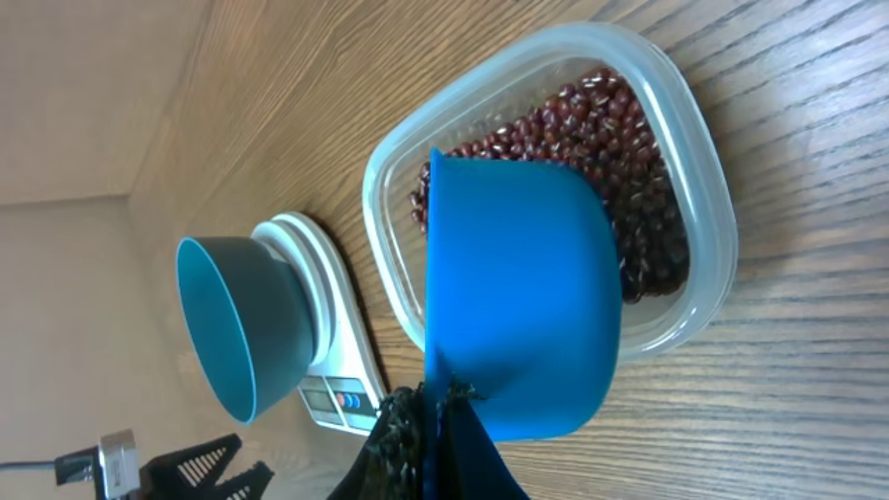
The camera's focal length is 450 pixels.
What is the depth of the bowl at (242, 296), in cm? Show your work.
True span ≈ 14.1 cm
Edges: (221, 237), (276, 402)
Span in the image = √((276 − 221)² + (402 − 237)²) = 174 px
Depth = focal length × true span ÷ span in the image = 450 × 14.1 ÷ 174 = 36.5 cm
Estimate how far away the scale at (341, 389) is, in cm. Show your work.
True span ≈ 22.0 cm
Edges: (285, 212), (354, 432)
Span in the image = √((354 − 285)² + (432 − 212)²) = 231 px
Depth = focal length × true span ÷ span in the image = 450 × 22.0 ÷ 231 = 42.9 cm
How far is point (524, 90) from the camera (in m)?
0.175
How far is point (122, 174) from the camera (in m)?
0.887
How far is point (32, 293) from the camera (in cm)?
90.5
